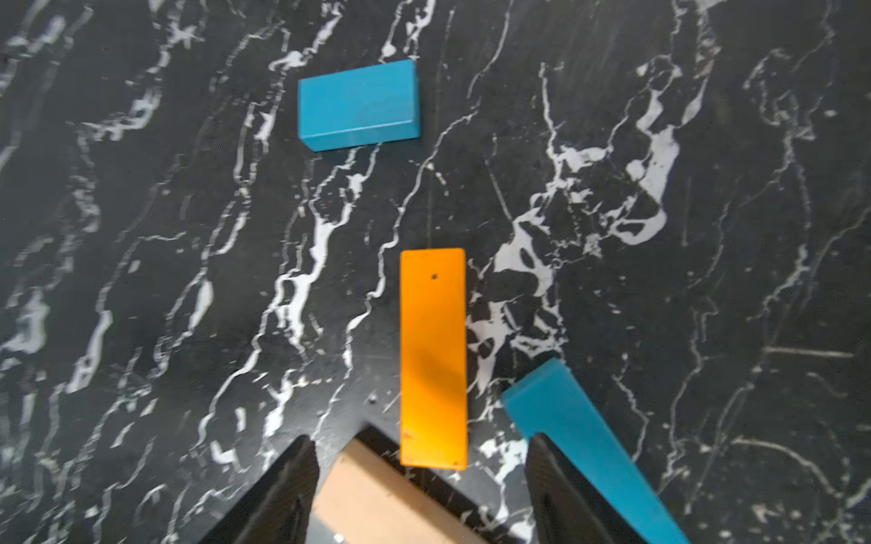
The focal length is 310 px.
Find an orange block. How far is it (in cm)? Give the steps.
Location: (433, 446)
Edges: (401, 359), (466, 359)
Span in pixels = 466 - 401 = 65 px
Real span ≈ 2.8 cm
Depth = focal length · real span / span in pixels = 310 · 2.8 / 65 = 13.4 cm
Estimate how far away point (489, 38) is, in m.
0.15
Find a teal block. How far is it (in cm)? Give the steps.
Location: (358, 106)
Edges: (298, 114), (418, 97)
Span in pixels = √((418 - 298)² + (114 - 97)²) = 121 px
Real span ≈ 6.1 cm
Depth = focal length · real span / span in pixels = 310 · 6.1 / 121 = 15.6 cm
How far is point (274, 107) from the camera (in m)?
0.17
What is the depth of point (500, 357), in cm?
14.0
